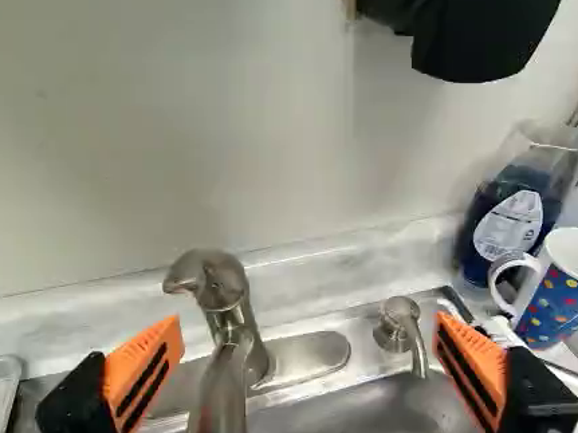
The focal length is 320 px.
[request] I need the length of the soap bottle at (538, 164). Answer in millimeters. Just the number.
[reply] 213
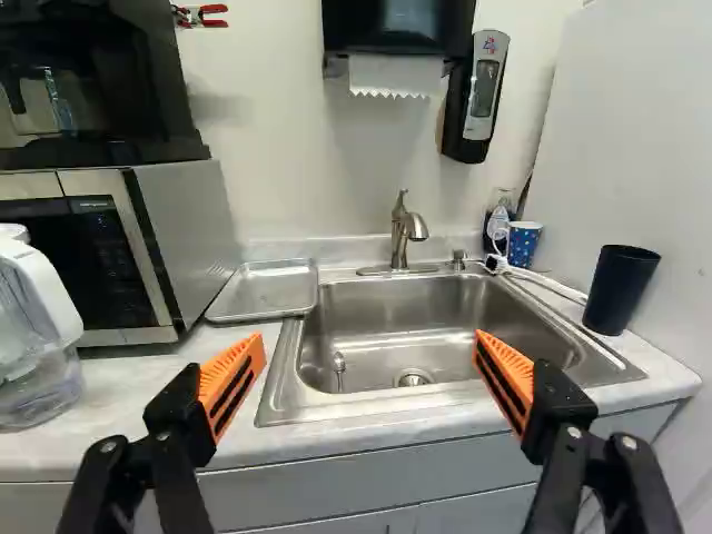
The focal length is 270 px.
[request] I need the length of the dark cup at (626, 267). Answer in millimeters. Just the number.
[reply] 180
